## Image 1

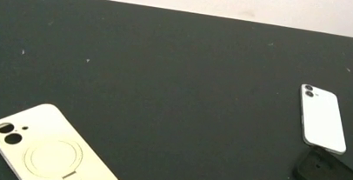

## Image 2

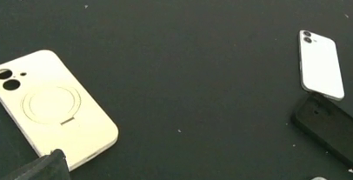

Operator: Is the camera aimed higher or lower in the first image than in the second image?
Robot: Higher
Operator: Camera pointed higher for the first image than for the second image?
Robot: Yes
